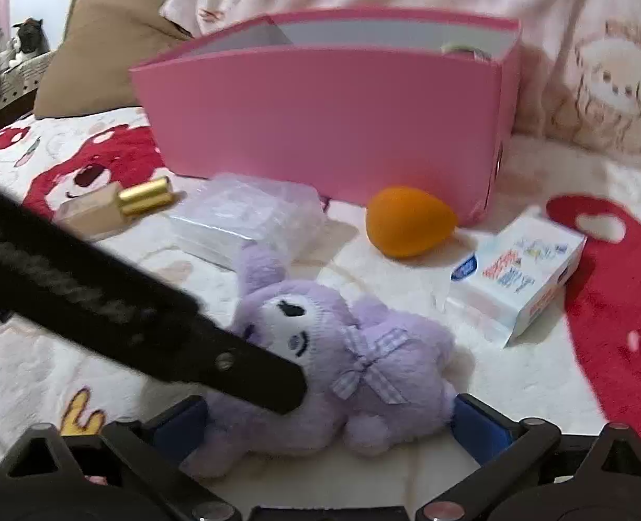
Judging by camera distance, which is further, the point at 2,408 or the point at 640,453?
the point at 2,408

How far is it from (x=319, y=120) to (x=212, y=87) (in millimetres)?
85

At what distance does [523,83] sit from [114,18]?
0.67 metres

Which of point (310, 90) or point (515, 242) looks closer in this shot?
point (515, 242)

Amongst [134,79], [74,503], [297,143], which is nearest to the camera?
[74,503]

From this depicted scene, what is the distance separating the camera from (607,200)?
0.775 ft

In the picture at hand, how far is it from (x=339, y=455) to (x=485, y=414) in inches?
2.34

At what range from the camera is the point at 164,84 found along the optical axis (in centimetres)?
26.6

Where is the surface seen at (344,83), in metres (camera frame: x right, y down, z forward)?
(0.013, -0.100, 0.205)

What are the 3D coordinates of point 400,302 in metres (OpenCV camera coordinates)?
(0.040, 0.021, 0.194)

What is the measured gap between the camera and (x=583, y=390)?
137 mm

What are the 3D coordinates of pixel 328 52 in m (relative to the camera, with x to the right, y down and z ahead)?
(0.004, -0.116, 0.195)

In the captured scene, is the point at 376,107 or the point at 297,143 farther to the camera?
the point at 297,143

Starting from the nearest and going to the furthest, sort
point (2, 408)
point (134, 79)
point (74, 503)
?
point (74, 503) → point (2, 408) → point (134, 79)

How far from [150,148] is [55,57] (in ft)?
2.02

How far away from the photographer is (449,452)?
0.419 feet

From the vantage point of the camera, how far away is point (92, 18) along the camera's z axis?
58.8 centimetres

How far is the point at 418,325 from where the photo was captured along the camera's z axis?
0.473ft

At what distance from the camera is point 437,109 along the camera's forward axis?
7.43 inches

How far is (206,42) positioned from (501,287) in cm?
35.0

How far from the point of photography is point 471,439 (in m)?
0.11

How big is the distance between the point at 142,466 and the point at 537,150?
1.182 feet

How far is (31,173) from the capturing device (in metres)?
0.45
